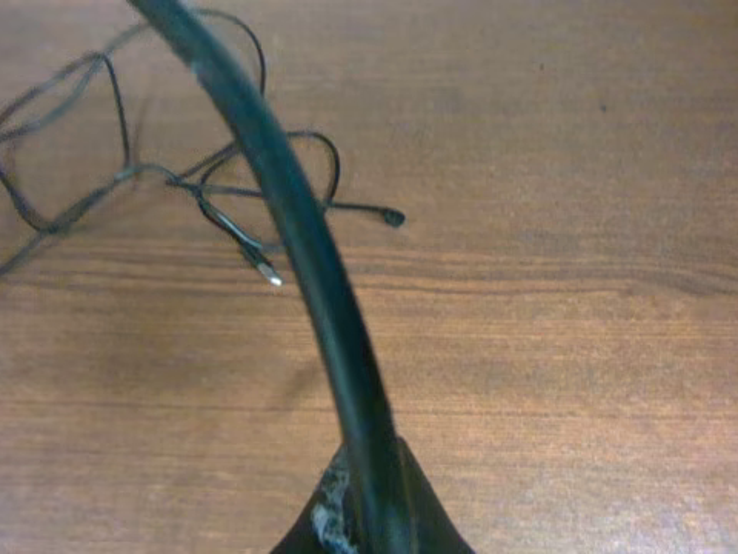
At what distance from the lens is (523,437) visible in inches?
10.60

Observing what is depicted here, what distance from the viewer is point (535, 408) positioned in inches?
10.85

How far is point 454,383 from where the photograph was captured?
28.3cm

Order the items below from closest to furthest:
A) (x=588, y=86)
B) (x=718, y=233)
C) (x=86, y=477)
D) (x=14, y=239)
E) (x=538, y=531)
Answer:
(x=538, y=531) → (x=86, y=477) → (x=718, y=233) → (x=14, y=239) → (x=588, y=86)

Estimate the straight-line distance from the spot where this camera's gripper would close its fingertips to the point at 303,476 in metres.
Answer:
0.189

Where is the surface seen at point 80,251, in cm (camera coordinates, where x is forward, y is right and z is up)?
(33.1, -18.9, 1.7)

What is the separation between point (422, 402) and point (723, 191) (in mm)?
252

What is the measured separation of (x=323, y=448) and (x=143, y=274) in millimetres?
160

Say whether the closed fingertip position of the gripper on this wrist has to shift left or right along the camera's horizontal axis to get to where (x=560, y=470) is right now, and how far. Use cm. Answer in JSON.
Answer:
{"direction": "right", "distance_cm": 10.0}

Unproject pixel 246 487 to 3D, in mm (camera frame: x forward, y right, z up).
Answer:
(265, -64, -111)

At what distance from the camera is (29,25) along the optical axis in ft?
1.407

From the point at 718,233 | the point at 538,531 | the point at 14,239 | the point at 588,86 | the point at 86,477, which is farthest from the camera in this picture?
the point at 588,86

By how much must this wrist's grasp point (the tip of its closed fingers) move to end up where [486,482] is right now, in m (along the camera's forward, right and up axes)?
(0.166, 0.060, -0.073)

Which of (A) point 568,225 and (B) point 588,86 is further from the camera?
(B) point 588,86

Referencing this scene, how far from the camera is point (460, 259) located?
0.316 meters

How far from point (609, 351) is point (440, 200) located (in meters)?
0.141

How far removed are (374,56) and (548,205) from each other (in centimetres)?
18.4

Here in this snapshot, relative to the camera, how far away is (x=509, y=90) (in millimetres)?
376

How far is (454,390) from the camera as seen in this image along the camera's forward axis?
0.924 feet

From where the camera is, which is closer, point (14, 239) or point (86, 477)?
point (86, 477)

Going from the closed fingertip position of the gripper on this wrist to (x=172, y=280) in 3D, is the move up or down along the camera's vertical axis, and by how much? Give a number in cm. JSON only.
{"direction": "up", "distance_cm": 3.2}

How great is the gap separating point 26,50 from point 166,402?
13.22 inches

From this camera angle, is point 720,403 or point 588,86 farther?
point 588,86

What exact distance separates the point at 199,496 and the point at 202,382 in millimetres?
61

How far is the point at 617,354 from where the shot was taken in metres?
0.286

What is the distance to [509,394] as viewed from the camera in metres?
0.280

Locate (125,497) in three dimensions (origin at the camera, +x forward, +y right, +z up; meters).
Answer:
(0.265, -0.129, -0.117)
